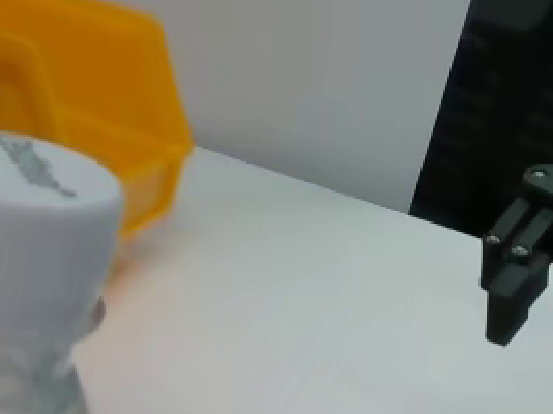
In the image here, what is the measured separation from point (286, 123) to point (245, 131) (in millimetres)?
31

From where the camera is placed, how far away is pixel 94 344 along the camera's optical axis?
54.3 centimetres

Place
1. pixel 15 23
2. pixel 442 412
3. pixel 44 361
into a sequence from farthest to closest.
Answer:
pixel 15 23 > pixel 442 412 > pixel 44 361

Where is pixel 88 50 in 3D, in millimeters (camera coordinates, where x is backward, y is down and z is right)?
(-643, -80, -96)

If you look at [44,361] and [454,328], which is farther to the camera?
[454,328]

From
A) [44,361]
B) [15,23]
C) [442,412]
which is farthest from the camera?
[15,23]

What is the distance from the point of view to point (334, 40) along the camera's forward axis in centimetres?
87.9

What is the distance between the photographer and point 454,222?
1799mm

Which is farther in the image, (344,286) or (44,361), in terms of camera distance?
(344,286)

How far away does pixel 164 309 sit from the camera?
597 mm

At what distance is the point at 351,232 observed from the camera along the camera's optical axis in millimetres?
779

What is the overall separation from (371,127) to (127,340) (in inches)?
14.95

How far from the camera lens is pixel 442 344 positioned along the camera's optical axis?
2.094 ft

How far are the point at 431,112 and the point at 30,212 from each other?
74.3 centimetres

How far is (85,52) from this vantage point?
2.113 feet

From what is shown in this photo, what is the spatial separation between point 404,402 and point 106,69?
0.228 meters

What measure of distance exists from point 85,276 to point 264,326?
1.453 ft

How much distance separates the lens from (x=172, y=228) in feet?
2.324

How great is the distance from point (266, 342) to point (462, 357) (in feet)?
0.349

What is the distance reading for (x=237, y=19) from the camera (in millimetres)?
885

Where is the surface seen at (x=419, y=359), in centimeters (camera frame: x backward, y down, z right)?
(-61.3, 7.4, 6.9)

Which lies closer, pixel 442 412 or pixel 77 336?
pixel 77 336

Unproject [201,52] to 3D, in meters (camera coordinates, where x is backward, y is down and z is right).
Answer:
(-0.896, -0.110, -0.053)
